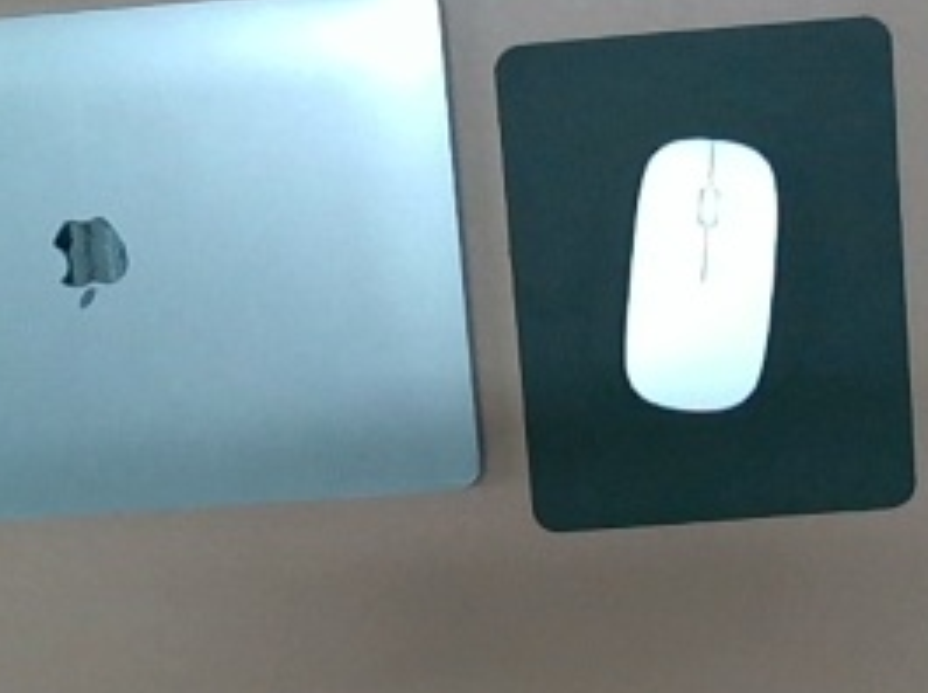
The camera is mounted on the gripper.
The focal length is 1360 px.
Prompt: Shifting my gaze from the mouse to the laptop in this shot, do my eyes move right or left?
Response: Left

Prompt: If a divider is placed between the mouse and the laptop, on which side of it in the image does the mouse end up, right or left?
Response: Right

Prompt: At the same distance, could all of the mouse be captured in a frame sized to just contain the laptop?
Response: Yes

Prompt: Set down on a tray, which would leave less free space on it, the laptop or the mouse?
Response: The laptop

